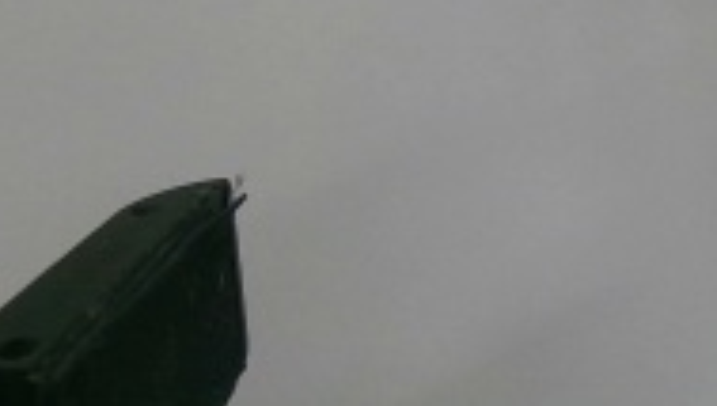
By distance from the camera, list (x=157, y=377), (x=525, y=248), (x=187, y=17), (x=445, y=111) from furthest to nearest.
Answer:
(x=187, y=17) > (x=445, y=111) > (x=525, y=248) > (x=157, y=377)

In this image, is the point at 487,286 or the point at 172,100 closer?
the point at 487,286

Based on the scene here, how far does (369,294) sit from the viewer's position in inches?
8.17

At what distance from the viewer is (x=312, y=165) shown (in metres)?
0.236

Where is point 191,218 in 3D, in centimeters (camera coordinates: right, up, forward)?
(-1.6, -0.1, 8.8)

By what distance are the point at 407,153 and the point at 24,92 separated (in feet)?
0.378

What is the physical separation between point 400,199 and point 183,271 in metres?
0.145

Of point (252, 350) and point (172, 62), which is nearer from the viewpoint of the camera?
point (252, 350)

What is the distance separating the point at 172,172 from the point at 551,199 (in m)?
0.104

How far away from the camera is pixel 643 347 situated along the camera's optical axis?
0.629 ft

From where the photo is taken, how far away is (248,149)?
241 mm

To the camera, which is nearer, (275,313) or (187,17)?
(275,313)

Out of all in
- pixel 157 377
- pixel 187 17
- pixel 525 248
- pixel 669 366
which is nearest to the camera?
pixel 157 377

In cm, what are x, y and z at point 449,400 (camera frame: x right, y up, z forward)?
(2.1, -4.5, 18.8)

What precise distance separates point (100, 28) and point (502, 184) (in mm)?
141

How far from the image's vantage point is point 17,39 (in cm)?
27.6

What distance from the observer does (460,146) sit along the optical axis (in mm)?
237

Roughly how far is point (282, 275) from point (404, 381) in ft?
0.139

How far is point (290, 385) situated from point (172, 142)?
0.085 metres

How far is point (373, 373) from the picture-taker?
0.193m

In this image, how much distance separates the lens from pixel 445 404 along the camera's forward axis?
18.7 centimetres

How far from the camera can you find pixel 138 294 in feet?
0.249

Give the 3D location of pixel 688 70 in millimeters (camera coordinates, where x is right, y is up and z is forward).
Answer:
(106, 43, 252)
